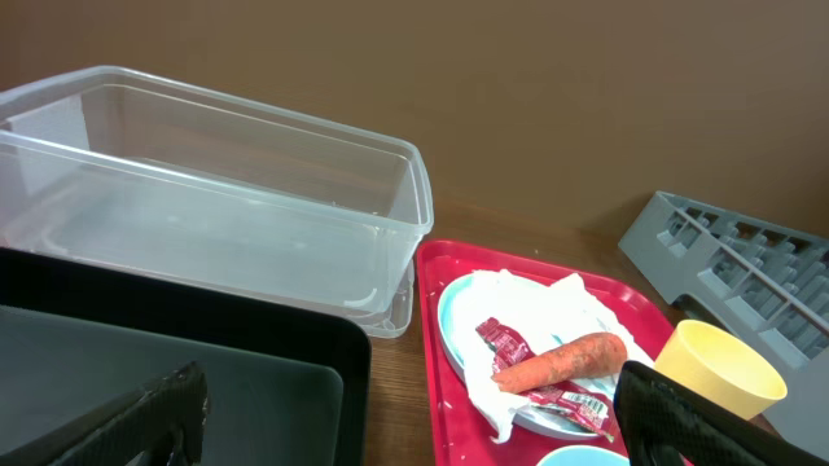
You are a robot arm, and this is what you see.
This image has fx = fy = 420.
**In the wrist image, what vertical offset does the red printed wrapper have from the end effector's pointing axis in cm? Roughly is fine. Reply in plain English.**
According to the wrist camera, the red printed wrapper sits relative to the claw's center line at 18 centimetres down.

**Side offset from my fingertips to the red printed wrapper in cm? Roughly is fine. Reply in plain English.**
The left/right displacement of the red printed wrapper relative to the tool tip is 12 centimetres right.

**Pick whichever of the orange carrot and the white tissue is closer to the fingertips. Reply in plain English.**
If you compare the orange carrot and the white tissue, the one nearest the gripper jaws is the orange carrot.

